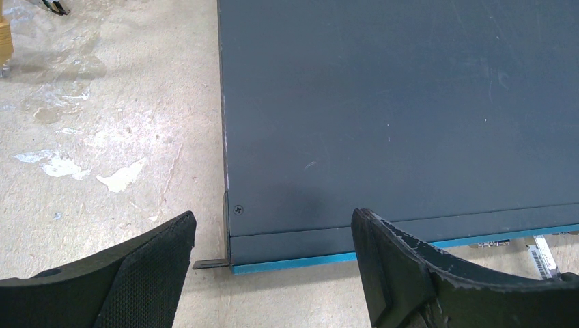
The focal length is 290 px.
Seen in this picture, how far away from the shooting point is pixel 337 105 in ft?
0.655

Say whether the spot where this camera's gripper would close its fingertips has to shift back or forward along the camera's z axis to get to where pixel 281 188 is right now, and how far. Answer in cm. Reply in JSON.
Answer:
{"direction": "forward", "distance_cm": 2.7}

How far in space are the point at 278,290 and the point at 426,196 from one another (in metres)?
0.121

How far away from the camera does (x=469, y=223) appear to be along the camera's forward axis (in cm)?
20.5

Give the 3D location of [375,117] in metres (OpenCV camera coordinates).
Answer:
(0.057, -0.034, 0.205)

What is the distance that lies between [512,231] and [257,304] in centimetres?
19.2

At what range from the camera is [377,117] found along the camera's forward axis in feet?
0.675

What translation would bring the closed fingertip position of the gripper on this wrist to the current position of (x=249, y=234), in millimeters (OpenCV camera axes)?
(-17, 14, 16)

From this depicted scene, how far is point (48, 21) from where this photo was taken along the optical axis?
20.6cm

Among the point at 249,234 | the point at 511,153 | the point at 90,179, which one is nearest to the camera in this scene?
the point at 249,234

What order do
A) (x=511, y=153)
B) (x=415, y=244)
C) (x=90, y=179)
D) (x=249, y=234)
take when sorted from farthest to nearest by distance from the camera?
(x=511, y=153) → (x=90, y=179) → (x=249, y=234) → (x=415, y=244)

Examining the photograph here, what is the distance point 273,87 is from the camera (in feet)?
0.624

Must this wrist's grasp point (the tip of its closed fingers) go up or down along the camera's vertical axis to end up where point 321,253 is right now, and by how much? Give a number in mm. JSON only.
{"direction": "down", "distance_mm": 27}

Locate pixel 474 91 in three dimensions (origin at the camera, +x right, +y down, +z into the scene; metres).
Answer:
(0.146, -0.060, 0.236)

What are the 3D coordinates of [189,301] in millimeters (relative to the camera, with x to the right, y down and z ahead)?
(-67, 87, 187)

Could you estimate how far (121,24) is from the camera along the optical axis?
0.219 m

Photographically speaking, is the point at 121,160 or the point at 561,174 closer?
the point at 121,160

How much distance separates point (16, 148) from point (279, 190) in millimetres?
168

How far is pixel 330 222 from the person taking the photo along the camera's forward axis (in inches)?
7.02

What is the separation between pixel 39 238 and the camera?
17.5 centimetres

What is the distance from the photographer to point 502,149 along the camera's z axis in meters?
0.229

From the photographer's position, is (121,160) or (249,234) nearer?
(249,234)

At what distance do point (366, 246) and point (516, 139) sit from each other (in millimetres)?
195

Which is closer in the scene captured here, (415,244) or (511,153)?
(415,244)

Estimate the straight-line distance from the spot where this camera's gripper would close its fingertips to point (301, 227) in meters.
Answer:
0.030

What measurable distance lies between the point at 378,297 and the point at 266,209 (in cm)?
8.2

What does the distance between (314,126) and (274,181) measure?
1.81 inches
